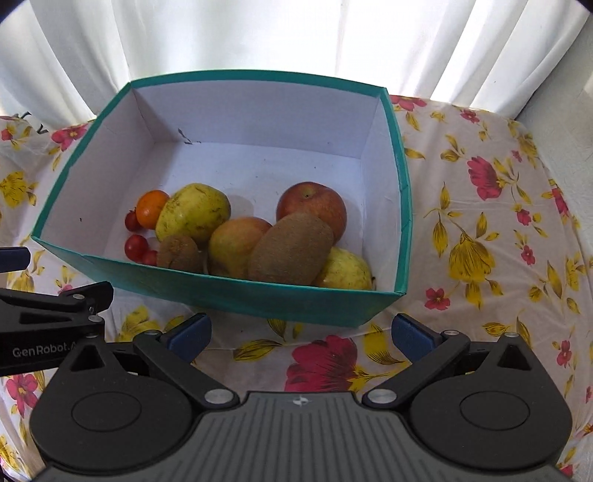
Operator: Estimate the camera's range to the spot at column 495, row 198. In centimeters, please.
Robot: 31.5 cm
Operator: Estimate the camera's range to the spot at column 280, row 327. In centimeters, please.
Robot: 23.7 cm
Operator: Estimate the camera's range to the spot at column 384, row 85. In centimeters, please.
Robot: 38.2 cm
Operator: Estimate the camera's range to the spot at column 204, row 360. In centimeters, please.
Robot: 22.0 cm
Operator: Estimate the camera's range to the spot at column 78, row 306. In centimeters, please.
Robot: 7.9 cm
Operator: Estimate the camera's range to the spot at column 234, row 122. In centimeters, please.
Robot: 28.9 cm
